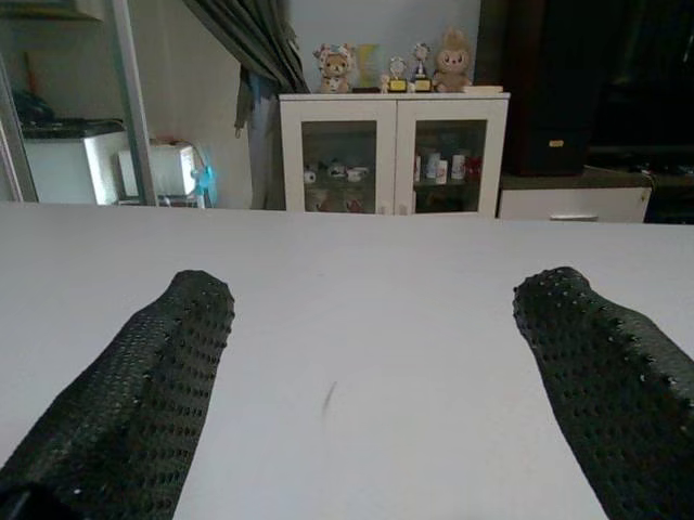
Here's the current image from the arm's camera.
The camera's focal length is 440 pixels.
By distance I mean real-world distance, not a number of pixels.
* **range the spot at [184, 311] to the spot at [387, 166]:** 129.0 centimetres
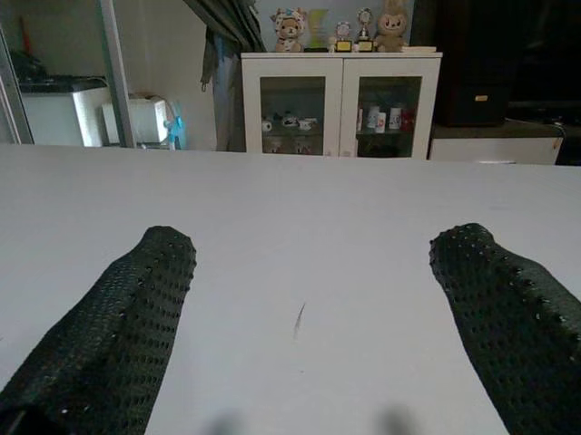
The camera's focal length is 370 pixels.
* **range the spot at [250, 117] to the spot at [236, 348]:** 113.2 centimetres
